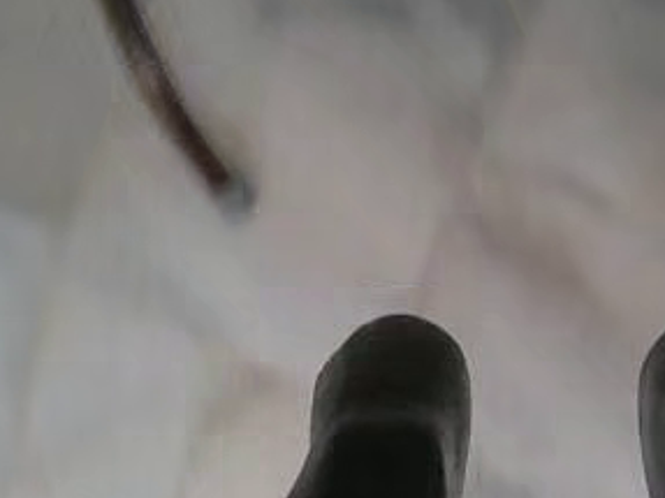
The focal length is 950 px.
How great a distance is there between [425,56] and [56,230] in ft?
1.01

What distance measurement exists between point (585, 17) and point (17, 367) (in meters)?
0.49

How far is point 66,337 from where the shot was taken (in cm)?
73.0

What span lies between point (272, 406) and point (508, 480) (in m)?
0.17

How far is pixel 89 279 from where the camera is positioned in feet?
2.37

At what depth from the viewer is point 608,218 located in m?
0.59

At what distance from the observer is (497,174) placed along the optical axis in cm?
61.1

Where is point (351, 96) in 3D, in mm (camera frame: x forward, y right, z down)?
(644, 14, -101)

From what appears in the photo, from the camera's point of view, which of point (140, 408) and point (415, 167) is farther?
point (140, 408)

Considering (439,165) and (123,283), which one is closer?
(439,165)

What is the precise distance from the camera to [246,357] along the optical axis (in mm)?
670

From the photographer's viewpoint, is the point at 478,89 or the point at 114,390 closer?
the point at 478,89

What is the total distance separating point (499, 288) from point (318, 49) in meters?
0.20

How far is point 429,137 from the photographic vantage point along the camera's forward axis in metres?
0.63

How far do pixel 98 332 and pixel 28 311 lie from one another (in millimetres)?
65

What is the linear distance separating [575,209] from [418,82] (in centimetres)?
13.4

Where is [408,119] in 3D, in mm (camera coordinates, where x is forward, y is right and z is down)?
(630, 52, -85)

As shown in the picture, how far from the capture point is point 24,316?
74.9 cm

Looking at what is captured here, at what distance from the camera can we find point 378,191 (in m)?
0.64

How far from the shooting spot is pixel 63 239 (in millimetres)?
736

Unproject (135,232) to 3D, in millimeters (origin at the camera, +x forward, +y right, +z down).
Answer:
(705, -137, -10)
